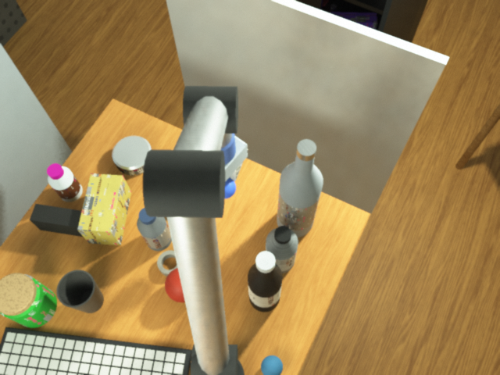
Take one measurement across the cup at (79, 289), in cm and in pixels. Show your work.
True size ≈ 8.8 cm
Endpoints: (59, 283), (103, 297)
Size in pixels = √((103 - 59)² + (297 - 283)²) = 46 px
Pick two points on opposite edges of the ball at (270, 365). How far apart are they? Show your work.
True size ≈ 3.7 cm
Endpoints: (261, 365), (282, 365)
Size in pixels = 282 - 261 = 21 px
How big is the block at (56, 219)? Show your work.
True size ≈ 9.6 cm
Endpoints: (32, 216), (78, 223)
Size in pixels = √((78 - 32)² + (223 - 216)²) = 47 px
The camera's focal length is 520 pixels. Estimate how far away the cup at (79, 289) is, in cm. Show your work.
Distance = focal length · true size / size in pixels = 520 · 8.8 / 46 = 99.5 cm
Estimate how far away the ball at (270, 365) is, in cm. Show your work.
Distance = focal length · true size / size in pixels = 520 · 3.7 / 21 = 91.6 cm
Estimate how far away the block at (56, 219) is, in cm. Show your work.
Distance = focal length · true size / size in pixels = 520 · 9.6 / 47 = 106.2 cm
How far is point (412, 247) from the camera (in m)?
1.86
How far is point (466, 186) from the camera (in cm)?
195.7
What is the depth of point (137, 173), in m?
1.12
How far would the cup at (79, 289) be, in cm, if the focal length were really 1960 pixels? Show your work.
Distance = focal length · true size / size in pixels = 1960 · 8.8 / 46 = 375.0 cm
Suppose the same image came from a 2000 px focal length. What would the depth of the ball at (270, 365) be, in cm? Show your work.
Distance = focal length · true size / size in pixels = 2000 · 3.7 / 21 = 352.4 cm
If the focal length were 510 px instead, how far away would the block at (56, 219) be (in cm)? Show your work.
Distance = focal length · true size / size in pixels = 510 · 9.6 / 47 = 104.2 cm
